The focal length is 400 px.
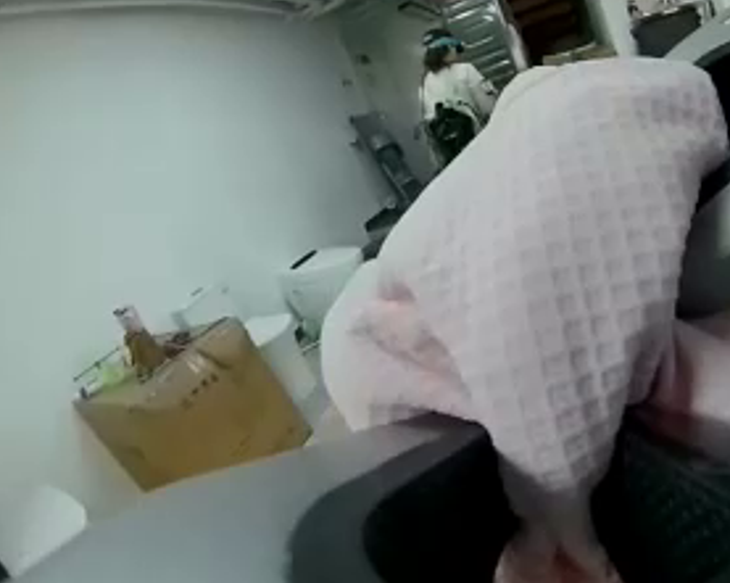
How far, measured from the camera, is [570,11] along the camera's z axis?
128.84 inches

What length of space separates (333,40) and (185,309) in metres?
3.286

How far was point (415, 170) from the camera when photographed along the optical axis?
4.741 metres

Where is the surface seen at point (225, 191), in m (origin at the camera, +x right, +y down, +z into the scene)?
(-0.966, -0.637, 2.824)

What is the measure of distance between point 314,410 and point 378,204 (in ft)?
8.444

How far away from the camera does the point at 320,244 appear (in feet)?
11.394

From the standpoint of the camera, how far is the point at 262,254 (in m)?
2.993

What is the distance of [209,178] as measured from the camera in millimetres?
2739

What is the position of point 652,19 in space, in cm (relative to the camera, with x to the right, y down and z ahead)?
(201.0, -208.4, 201.3)

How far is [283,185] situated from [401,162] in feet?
5.156

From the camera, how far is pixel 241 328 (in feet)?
6.138

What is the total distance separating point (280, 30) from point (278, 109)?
0.859 meters

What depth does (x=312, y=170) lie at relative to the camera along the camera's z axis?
354.0cm

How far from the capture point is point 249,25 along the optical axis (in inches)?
122.12

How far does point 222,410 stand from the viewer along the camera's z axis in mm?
1695

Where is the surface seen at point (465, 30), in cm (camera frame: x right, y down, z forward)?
(65.6, -210.1, 276.3)

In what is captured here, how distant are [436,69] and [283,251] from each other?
5.722 feet
